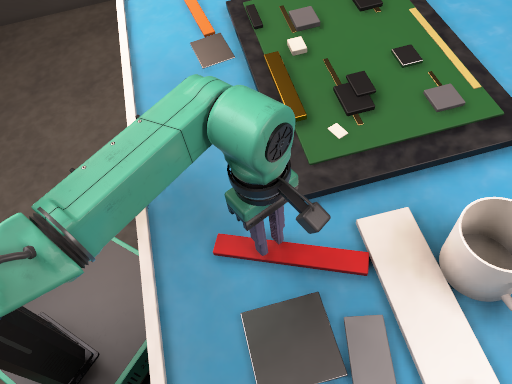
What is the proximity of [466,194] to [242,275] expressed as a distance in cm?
35.5

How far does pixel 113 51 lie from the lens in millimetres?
2123

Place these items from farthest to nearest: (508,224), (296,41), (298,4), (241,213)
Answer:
1. (298,4)
2. (296,41)
3. (508,224)
4. (241,213)

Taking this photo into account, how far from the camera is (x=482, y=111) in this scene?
27.00 inches

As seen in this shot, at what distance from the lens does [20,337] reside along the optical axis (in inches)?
31.02

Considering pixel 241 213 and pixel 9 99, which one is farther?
pixel 9 99

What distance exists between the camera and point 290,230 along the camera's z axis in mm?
626

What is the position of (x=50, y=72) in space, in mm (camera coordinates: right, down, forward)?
(-1018, -592, 2080)

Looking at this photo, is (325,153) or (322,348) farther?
(325,153)

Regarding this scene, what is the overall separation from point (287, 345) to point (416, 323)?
16.2 cm

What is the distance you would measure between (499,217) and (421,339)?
0.614 feet

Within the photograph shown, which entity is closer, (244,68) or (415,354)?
(415,354)

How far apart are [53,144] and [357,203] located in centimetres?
155.7

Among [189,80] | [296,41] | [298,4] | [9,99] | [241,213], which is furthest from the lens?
[9,99]

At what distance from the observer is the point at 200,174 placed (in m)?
0.70

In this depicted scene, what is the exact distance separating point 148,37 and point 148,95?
0.627 ft

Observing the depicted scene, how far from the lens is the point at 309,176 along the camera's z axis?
2.151 ft

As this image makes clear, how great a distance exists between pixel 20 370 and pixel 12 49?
1961 mm

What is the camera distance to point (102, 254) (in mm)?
1187

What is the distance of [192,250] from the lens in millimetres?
624

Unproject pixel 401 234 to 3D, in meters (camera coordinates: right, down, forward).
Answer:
(0.205, 0.060, 0.591)

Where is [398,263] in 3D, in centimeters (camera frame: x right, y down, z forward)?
(19.2, 9.7, 56.7)

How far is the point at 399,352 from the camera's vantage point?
0.52 meters
